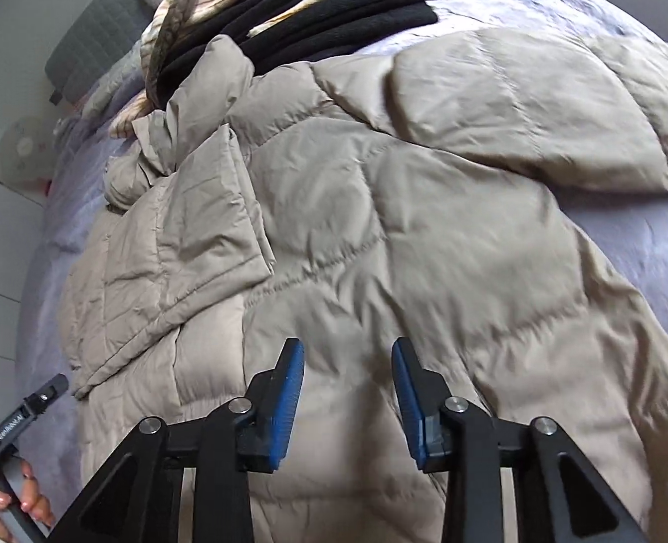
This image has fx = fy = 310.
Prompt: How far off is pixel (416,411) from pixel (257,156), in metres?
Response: 0.194 m

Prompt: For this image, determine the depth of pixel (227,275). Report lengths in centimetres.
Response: 18.7 cm

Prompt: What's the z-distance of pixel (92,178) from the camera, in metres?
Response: 0.529 m

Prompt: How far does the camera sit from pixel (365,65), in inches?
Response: 8.1 in

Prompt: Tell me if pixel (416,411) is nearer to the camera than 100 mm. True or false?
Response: true

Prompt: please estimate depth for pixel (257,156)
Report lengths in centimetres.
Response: 20.6 cm

